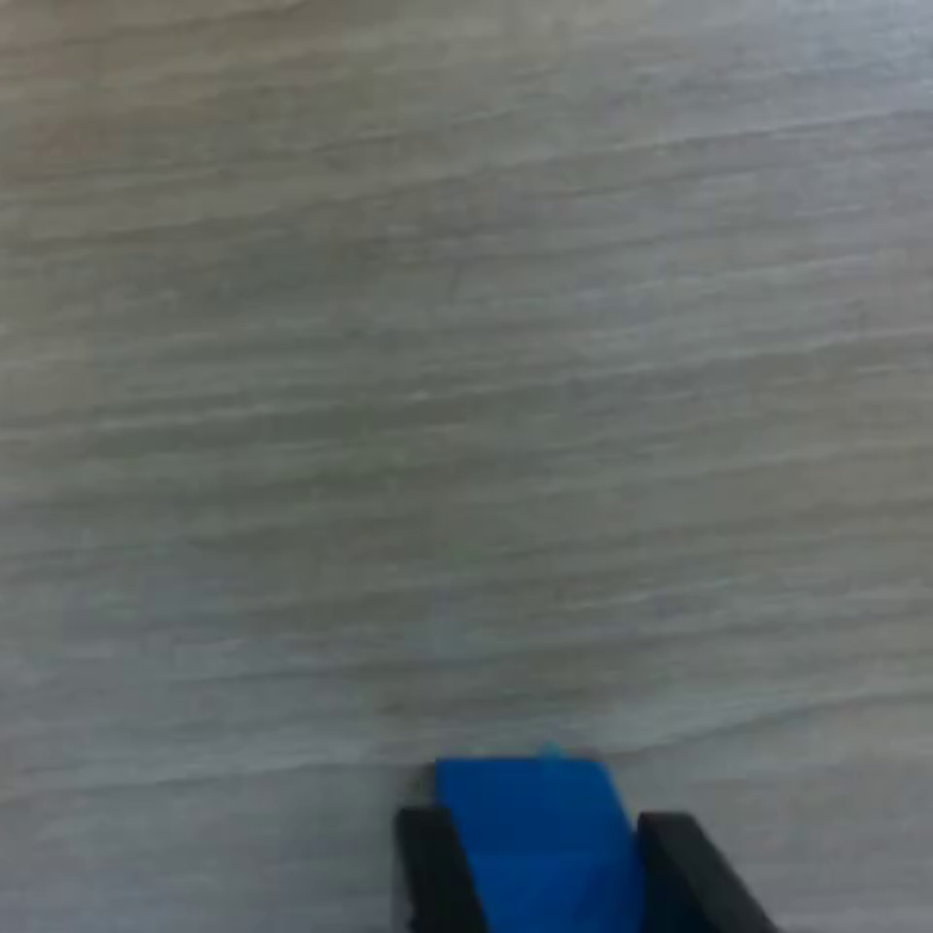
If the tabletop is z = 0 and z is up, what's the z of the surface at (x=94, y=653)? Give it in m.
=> approx. 0.000 metres
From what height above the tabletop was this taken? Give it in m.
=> approx. 0.164 metres
